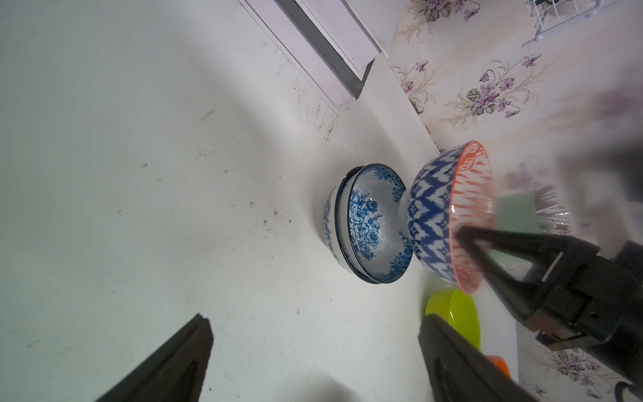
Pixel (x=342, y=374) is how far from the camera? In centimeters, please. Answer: Around 25.1 cm.
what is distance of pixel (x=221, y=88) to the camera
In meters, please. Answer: Roughly 0.225 m.
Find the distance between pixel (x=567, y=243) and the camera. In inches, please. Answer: I'd say 6.8 in.
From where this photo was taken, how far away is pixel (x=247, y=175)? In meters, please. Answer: The depth is 0.224 m.
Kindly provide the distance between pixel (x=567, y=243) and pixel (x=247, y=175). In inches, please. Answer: Somewhere around 10.7 in.
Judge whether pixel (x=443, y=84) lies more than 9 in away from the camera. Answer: Yes.
